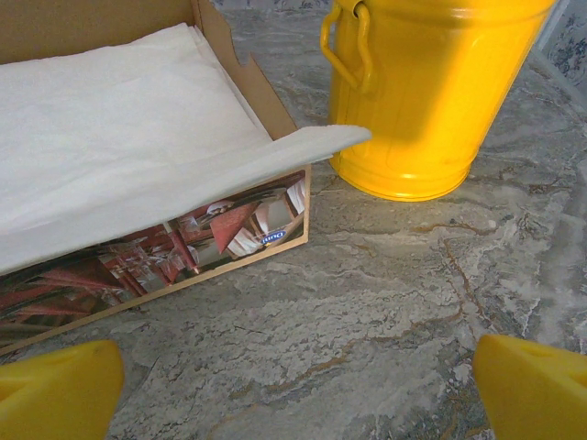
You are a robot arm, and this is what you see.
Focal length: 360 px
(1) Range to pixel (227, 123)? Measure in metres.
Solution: 0.200 metres.
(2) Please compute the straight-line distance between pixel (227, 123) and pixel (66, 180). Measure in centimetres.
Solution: 8.5 centimetres.
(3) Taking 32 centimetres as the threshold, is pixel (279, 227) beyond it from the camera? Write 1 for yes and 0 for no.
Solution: 0
